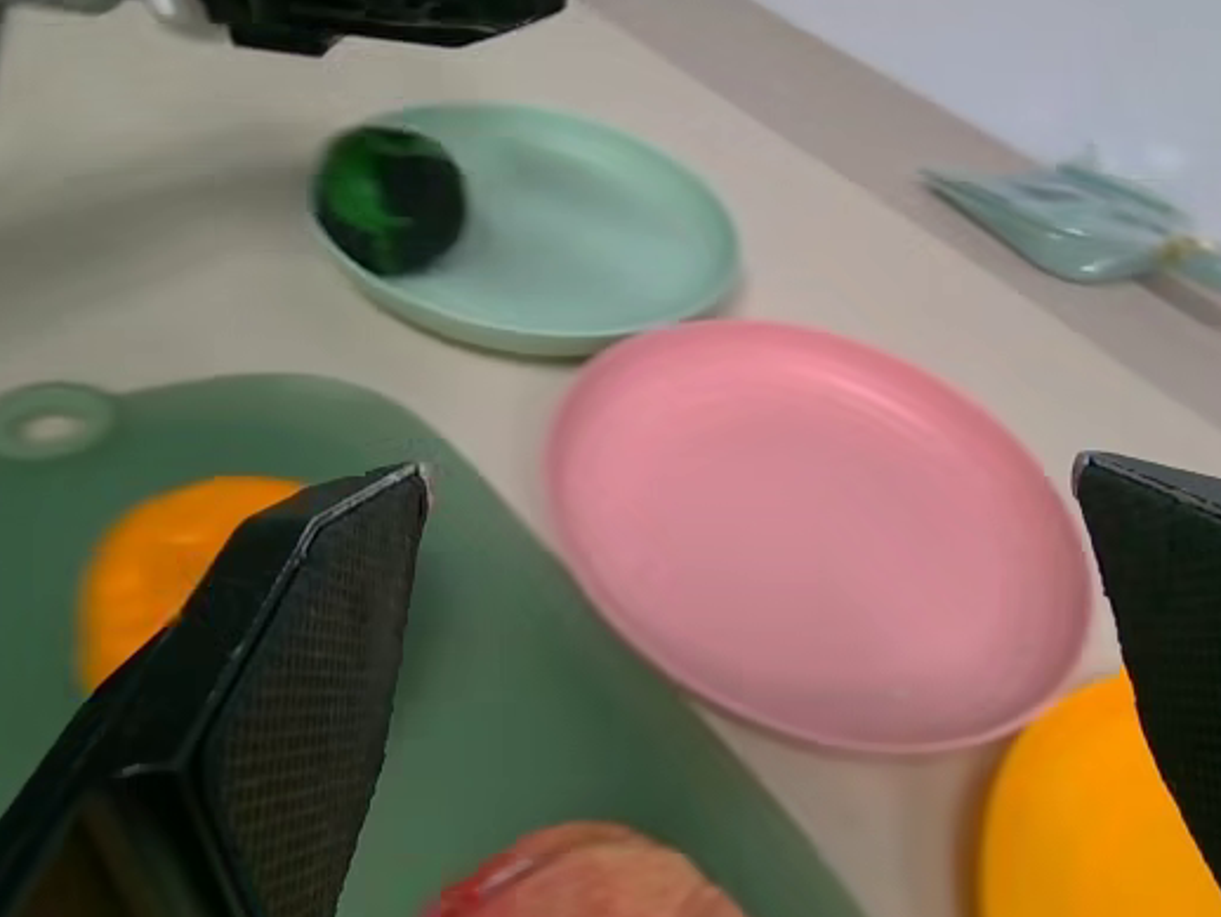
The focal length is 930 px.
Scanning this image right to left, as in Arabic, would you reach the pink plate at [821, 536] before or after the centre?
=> Before.
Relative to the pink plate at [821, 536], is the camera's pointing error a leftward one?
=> Yes.
